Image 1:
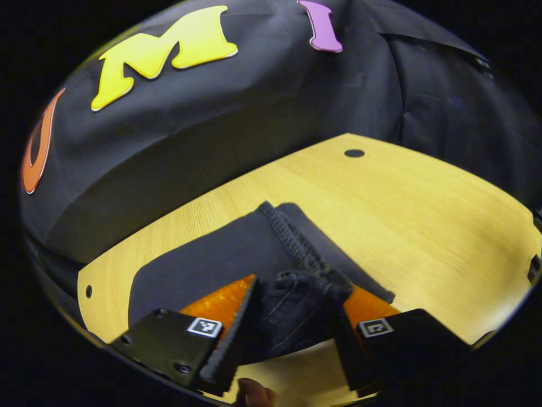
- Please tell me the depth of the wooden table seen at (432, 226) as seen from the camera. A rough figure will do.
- About 16 cm.
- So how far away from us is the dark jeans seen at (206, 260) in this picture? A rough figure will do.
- About 22 cm.
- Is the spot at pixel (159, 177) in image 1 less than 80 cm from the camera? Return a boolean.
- True
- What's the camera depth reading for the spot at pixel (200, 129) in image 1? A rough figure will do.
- About 32 cm.
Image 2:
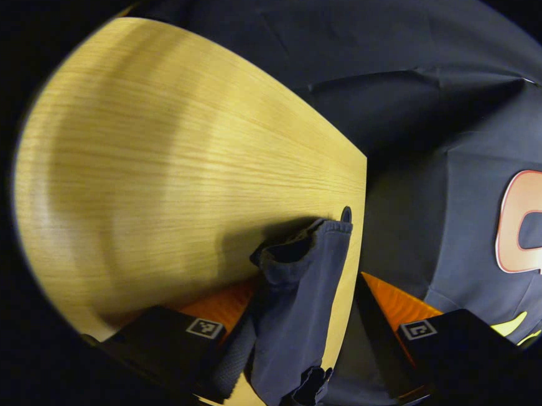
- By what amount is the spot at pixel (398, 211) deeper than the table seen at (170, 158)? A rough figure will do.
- About 24 cm.
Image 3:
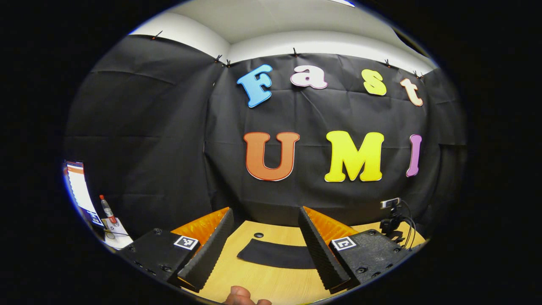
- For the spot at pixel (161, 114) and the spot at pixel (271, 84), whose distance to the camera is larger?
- The spot at pixel (271, 84).
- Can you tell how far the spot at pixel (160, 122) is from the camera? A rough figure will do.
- About 47 cm.
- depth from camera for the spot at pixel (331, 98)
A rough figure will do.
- About 56 cm.
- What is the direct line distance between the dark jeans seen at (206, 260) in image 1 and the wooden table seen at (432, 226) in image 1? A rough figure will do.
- About 31 cm.
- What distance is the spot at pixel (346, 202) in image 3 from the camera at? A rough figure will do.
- About 54 cm.
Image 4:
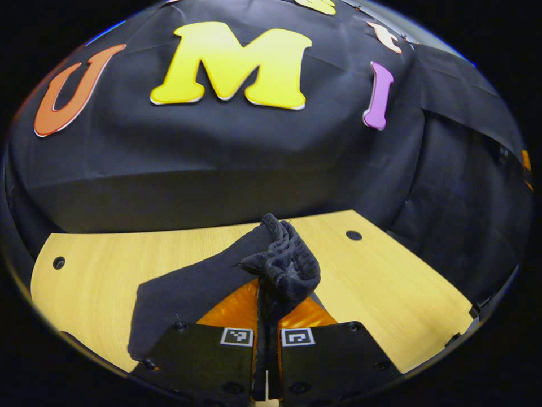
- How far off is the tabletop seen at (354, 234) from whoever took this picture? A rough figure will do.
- About 44 cm.
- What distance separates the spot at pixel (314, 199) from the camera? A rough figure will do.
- About 51 cm.
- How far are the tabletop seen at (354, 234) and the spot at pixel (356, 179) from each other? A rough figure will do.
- About 19 cm.
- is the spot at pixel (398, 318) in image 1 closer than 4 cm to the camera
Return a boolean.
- False
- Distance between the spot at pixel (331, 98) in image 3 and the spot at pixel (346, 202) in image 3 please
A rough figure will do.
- About 57 cm.
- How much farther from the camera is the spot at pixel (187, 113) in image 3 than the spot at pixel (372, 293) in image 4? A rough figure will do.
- 34 cm.
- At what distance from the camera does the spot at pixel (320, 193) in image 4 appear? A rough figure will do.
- About 50 cm.
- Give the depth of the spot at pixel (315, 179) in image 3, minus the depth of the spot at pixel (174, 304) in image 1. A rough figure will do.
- 41 cm.
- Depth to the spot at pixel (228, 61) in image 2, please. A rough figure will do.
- About 11 cm.
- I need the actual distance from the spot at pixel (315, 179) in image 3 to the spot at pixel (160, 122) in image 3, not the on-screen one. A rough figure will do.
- About 79 cm.
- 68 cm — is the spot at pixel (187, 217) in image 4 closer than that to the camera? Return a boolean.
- True
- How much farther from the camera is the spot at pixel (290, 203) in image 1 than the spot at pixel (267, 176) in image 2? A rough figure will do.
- 12 cm.
